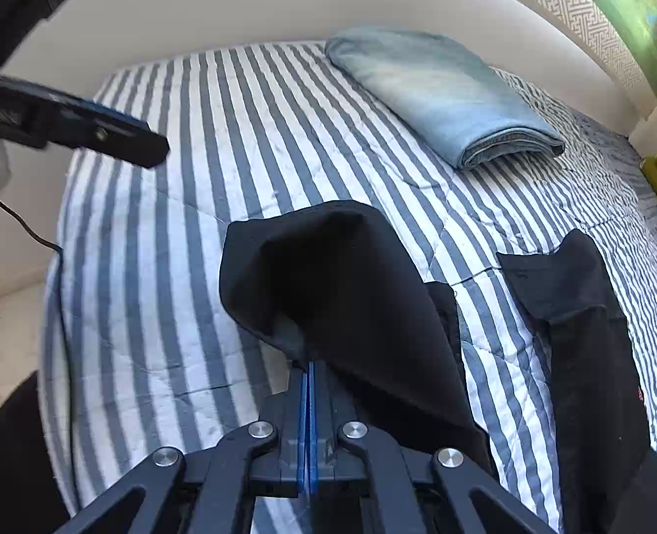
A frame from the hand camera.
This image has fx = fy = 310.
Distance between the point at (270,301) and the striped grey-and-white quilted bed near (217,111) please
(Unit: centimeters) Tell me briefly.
22.2 cm
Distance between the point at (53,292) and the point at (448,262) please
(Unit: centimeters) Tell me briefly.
27.5 cm
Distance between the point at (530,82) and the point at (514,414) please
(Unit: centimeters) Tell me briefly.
83.0 cm
